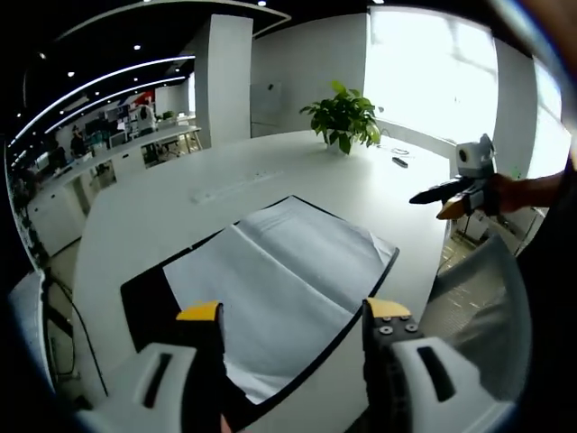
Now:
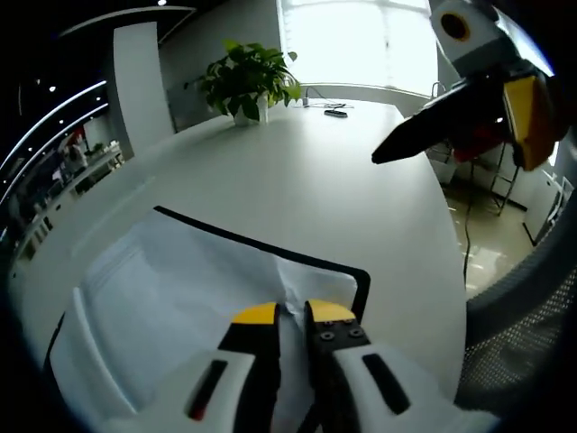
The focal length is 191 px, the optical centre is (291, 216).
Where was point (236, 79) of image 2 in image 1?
[339, 118]
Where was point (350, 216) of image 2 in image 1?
[396, 229]
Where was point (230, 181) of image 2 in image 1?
[339, 196]
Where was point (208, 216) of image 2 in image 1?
[332, 211]
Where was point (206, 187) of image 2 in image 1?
[324, 194]
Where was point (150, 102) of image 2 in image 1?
[235, 92]
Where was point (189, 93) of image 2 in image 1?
[273, 95]
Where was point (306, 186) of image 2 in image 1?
[379, 211]
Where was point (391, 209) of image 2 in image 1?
[414, 232]
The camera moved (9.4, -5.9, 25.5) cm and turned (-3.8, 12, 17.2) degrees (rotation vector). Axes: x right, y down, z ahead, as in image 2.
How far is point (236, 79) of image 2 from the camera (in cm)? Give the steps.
Match in image 1: (339, 118)
Lens distortion: too large to triangulate
Estimated depth ≈ 49.8 cm
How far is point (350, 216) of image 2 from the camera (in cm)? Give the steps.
Match in image 1: (396, 229)
Lens distortion: too large to triangulate
Estimated depth ≈ 19.9 cm
